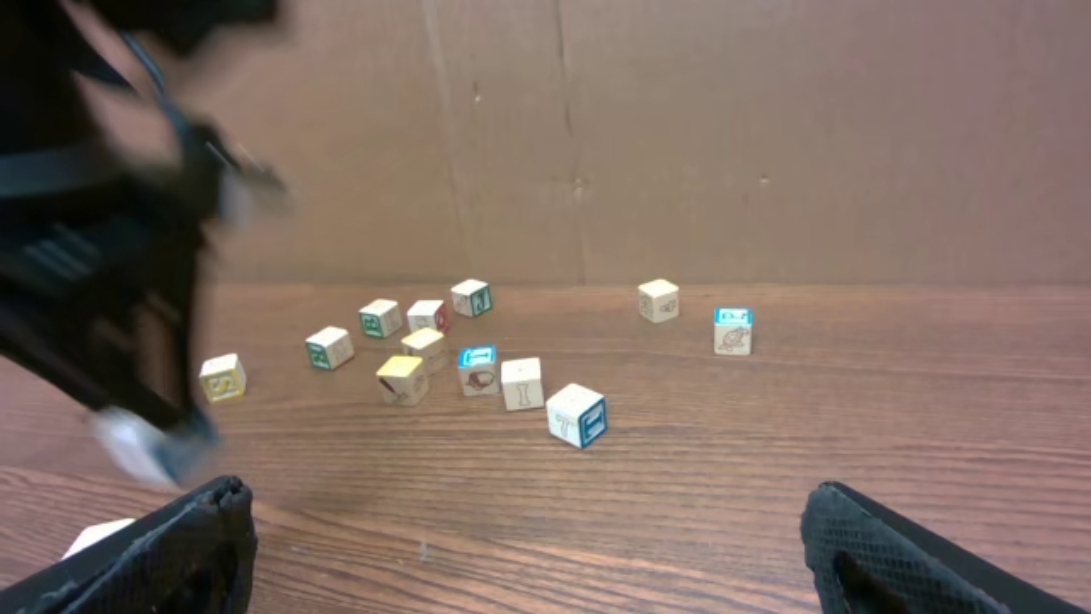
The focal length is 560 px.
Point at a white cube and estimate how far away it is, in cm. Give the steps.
Location: (577, 403)
Opposite edges: (549, 401), (605, 429)
Size in pixels = sqrt((605 - 549)^2 + (429 - 401)^2) = 63 px
Real size ≈ 4.5 cm
Depth = focal length * real size / size in pixels = 560 * 4.5 / 63 = 40.0 cm
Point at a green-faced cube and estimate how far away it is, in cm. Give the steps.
Location: (331, 352)
Opposite edges: (308, 359), (350, 339)
Size in pixels = sqrt((350 - 308)^2 + (359 - 339)^2) = 47 px
Real size ≈ 4.5 cm
Depth = focal length * real size / size in pixels = 560 * 4.5 / 47 = 53.6 cm
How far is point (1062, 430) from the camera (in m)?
0.347
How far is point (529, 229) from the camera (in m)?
0.648
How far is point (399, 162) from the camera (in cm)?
66.3
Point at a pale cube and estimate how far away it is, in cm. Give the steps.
Location: (520, 372)
Opposite edges: (519, 361), (525, 408)
Size in pixels = sqrt((525 - 519)^2 + (408 - 361)^2) = 47 px
Real size ≈ 3.8 cm
Depth = focal length * real size / size in pixels = 560 * 3.8 / 47 = 45.3 cm
